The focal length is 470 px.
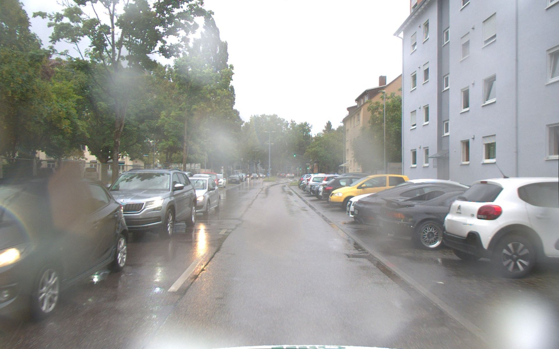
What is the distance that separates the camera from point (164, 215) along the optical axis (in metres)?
10.9

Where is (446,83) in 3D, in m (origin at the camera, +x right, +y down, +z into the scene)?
(10.28, -5.33, 29.77)

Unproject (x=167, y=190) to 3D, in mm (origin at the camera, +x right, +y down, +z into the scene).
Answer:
(-2886, 454, 11603)

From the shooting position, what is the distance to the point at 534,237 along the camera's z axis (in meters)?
7.25

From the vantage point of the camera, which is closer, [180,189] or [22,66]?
[180,189]

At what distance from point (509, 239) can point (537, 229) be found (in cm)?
43

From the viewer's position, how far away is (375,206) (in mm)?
12390

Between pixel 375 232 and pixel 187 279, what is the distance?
21.9ft

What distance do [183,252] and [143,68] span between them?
1088 centimetres

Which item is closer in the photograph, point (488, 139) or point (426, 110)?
point (488, 139)

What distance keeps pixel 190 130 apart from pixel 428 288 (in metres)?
29.2

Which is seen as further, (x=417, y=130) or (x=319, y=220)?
(x=417, y=130)

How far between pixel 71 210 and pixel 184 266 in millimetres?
2054

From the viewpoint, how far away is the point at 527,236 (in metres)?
7.24

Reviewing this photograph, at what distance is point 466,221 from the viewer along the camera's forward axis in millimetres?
7652

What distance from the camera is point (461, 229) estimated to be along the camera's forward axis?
25.5ft

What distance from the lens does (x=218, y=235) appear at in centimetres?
1152

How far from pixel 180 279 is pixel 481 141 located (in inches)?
813

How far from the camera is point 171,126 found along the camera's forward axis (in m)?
34.4

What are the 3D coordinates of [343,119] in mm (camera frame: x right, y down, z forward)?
(8596, -7125, 67756)

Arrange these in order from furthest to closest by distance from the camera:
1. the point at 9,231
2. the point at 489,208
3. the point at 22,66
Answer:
the point at 22,66
the point at 489,208
the point at 9,231

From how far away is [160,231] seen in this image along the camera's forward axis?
36.2 ft

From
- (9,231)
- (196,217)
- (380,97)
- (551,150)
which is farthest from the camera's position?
(380,97)
